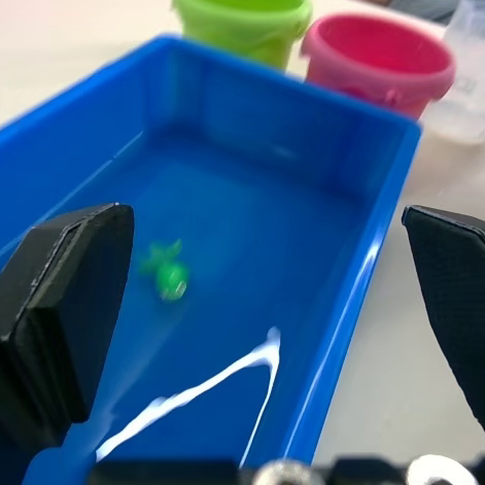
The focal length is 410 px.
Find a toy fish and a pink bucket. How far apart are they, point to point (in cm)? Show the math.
Toy fish: pixel (171, 274), depth ~ 22.5 cm
Pink bucket: pixel (395, 75), depth ~ 28.6 cm
Difference in the image plane ~ 20.0 cm
Depth difference = 28.6 - 22.5 = 6.1 cm
Total distance = sqrt(difference in the image plane**2 + depth difference**2) = sqrt(20.0**2 + 6.1**2) = 20.9 cm
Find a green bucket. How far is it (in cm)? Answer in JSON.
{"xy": [208, 11], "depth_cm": 32.2}
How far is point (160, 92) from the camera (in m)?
0.315
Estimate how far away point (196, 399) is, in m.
0.196
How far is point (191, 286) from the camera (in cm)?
23.7
